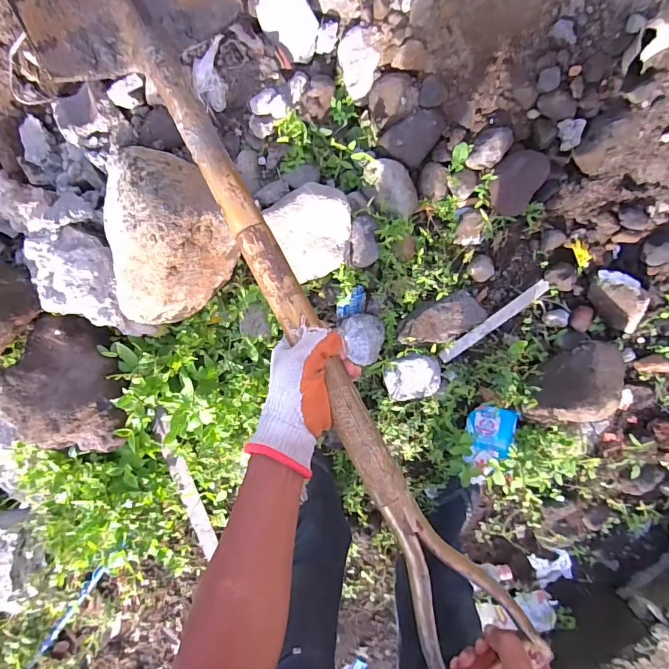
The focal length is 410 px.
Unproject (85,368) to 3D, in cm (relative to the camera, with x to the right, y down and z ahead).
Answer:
(-52.9, 7.2, 83.3)

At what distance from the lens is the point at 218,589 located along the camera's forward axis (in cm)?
32.0

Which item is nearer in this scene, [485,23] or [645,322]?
[485,23]

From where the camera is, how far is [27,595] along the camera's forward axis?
96.1cm

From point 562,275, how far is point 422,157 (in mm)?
381

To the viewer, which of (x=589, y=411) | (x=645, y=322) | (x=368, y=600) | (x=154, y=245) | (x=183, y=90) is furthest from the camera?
(x=368, y=600)

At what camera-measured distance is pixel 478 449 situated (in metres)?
0.941

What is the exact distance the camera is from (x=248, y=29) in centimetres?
78.7

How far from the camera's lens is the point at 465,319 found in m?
0.909

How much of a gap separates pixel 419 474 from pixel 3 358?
3.352 ft

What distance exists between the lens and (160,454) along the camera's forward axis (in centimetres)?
96.4

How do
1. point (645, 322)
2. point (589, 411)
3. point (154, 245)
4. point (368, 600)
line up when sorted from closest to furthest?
point (154, 245) → point (589, 411) → point (645, 322) → point (368, 600)

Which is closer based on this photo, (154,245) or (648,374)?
(154,245)

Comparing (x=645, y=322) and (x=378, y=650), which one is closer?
(x=645, y=322)

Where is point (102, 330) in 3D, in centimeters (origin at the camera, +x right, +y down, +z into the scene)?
(-52.5, -1.1, 89.1)

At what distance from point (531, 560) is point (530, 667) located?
29.96 inches

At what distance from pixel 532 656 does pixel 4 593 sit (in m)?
1.174

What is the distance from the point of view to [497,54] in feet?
2.579

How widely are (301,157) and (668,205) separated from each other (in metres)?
0.727

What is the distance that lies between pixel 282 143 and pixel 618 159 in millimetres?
656

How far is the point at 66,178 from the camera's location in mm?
857

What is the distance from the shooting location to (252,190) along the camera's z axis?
89.4cm

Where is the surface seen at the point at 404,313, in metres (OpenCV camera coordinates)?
(0.155, -0.049, 0.945)
